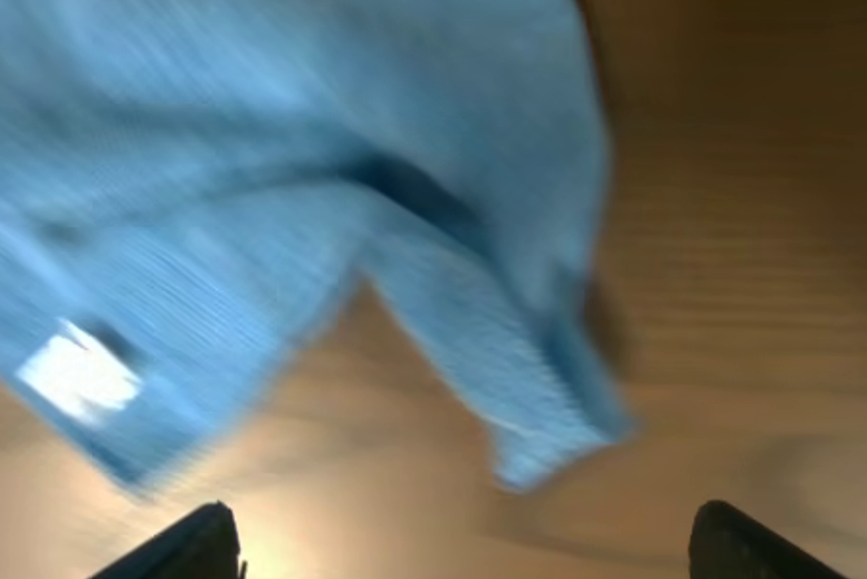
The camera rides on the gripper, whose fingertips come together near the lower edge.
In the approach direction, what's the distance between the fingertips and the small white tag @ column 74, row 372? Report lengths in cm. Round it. about 10 centimetres
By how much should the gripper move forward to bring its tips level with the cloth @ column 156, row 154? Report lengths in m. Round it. about 0.11 metres
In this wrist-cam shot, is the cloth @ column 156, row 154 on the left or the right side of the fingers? left
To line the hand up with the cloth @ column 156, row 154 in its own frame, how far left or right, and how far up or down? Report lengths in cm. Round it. 8 centimetres left, 4 centimetres up
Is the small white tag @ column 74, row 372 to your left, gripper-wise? yep
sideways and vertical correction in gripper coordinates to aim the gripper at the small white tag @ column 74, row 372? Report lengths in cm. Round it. 12 centimetres left, 3 centimetres down
